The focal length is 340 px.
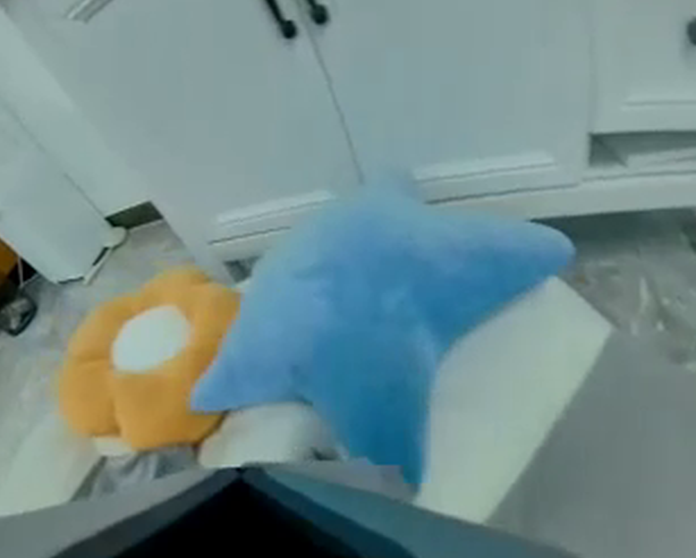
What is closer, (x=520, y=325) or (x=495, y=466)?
(x=495, y=466)

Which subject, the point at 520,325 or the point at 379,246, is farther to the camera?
the point at 520,325

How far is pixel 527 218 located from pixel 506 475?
13.82 inches

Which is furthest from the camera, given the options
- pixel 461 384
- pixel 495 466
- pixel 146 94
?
pixel 146 94

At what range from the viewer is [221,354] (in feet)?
1.03

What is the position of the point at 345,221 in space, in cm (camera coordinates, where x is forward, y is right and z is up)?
(30.7, -0.1, 5.1)

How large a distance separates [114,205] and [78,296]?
0.40 metres

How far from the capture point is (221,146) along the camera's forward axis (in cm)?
43.2

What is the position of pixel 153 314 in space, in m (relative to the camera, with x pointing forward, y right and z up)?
(0.426, -0.271, -0.048)

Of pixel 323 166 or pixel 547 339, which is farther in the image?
pixel 323 166

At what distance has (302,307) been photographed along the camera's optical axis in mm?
265

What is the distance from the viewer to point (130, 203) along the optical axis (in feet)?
3.73

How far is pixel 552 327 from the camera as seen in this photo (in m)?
0.32

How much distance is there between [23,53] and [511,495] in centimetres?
146.5

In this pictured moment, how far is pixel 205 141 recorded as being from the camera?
42.5 centimetres

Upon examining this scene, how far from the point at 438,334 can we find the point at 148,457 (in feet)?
1.14

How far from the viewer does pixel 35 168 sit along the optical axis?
34.55 inches

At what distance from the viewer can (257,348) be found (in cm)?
28.4

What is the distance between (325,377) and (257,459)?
0.16 m

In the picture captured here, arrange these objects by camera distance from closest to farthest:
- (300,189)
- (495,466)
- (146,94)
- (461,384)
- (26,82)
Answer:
(495,466) → (461,384) → (146,94) → (300,189) → (26,82)

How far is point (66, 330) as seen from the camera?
91.7 centimetres

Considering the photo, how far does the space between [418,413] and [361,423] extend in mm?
37

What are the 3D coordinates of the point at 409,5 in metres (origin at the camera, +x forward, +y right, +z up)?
(0.304, 0.075, 0.265)
